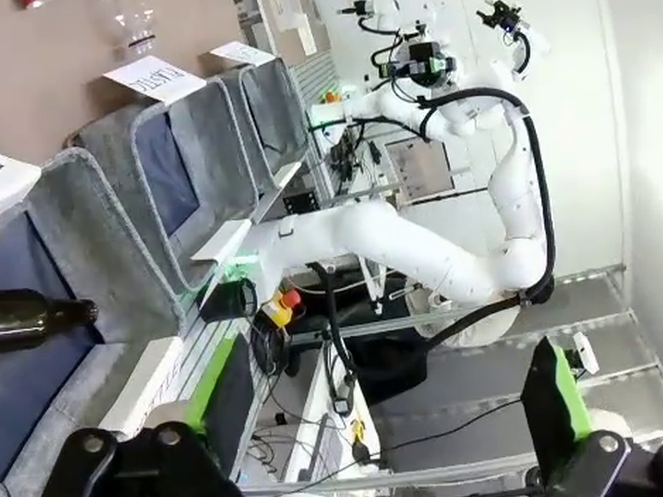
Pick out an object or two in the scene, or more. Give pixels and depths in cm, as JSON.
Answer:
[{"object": "CAN basket", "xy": [276, 109], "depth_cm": 109.2}]

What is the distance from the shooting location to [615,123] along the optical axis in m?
3.069

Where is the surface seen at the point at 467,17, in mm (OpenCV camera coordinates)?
(876, -1500, 3020)

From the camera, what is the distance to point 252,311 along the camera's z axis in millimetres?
1072

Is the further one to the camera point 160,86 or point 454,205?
point 454,205

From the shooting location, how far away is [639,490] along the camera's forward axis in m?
0.082

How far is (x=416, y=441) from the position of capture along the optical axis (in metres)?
2.873

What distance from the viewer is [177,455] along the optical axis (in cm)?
9.5

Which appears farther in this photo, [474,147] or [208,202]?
[474,147]

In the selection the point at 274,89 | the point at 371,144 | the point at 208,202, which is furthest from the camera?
the point at 371,144

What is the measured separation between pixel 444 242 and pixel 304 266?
0.320m

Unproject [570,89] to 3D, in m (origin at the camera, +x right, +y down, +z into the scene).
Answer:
(1.592, -1.056, 3.053)

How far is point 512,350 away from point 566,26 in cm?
219.5

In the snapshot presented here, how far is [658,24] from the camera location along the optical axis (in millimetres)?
2146

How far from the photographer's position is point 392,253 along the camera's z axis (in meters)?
1.038

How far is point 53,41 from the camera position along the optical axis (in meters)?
0.518

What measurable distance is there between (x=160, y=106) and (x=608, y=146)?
3393mm

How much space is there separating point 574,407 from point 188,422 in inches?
3.40
